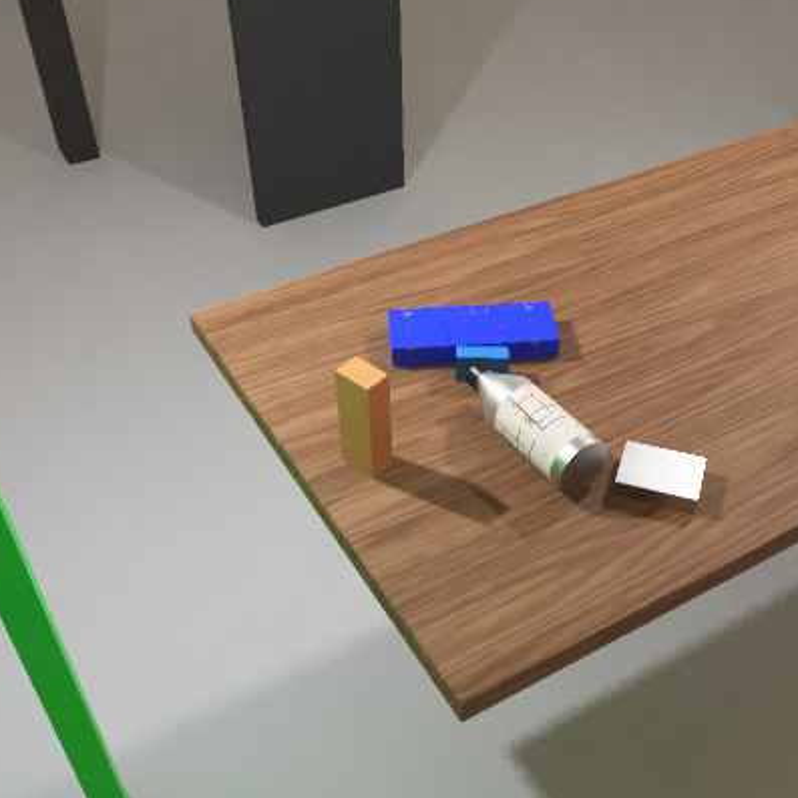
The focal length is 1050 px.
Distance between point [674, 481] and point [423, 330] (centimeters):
34.4
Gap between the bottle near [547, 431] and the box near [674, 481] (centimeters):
1.5
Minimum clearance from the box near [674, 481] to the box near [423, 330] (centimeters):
16.7
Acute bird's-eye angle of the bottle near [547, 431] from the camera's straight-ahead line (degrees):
33
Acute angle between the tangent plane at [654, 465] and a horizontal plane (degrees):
0
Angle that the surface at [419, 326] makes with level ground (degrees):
0
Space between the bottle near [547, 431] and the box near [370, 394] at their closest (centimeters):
10.6
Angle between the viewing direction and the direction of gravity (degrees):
48
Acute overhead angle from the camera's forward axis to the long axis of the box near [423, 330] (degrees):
87
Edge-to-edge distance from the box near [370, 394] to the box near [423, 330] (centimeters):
13.0
